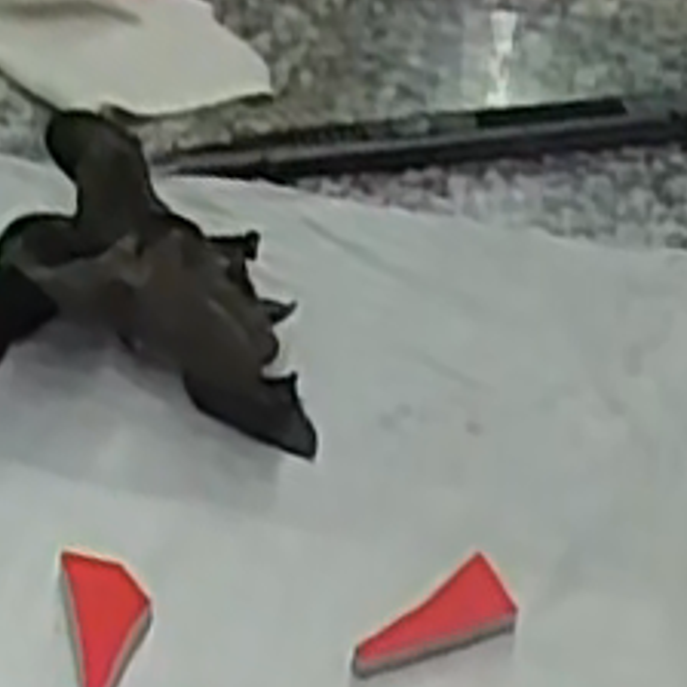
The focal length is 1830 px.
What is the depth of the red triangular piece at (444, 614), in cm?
34.4
